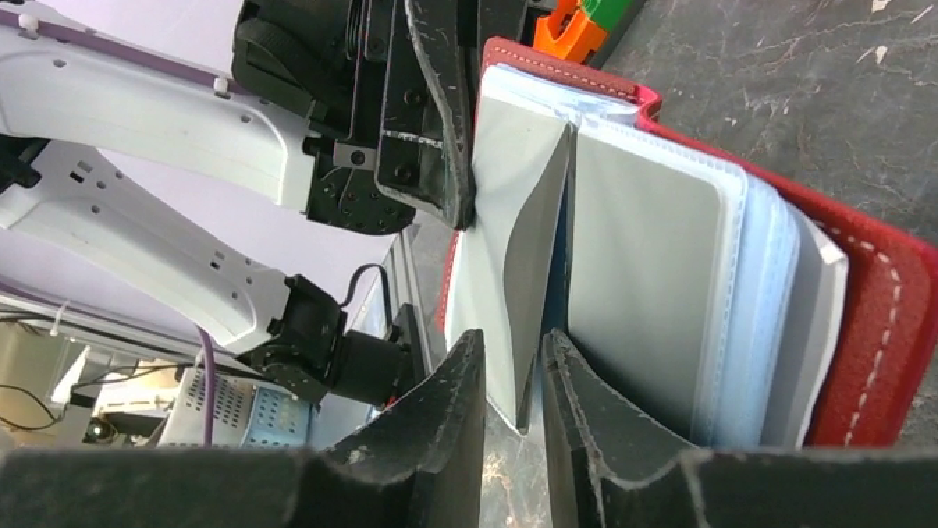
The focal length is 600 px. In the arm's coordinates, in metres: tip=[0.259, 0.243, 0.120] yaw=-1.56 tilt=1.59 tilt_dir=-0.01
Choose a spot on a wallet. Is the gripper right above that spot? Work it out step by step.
Wallet: at (898, 298)
Going straight down, the gripper lands at: (806, 451)
Error right in the picture ≈ 0.078 m
Error up in the picture ≈ -0.033 m (measured parallel to the ground, though from here the point appears above the landing spot)
Picture right, in the arm's axes = (cos(yaw), sin(yaw)) = (cos(-1.56), sin(-1.56)) = (0.011, -1.000)
Picture up, in the arm's axes = (-sin(yaw), cos(yaw)) = (1.000, 0.011)
Move = error right · picture right + error up · picture up = 0.078 · (0.011, -1.000) + (-0.033) · (1.000, 0.011) = (-0.032, -0.078) m
New position = tip + move = (0.259, 0.243) + (-0.032, -0.078) = (0.227, 0.165) m
Length of the move = √((-0.032)² + (-0.078)²) = 0.084 m
Lined up (within 0.02 m)? 0.084 ≥ 0.02, so no
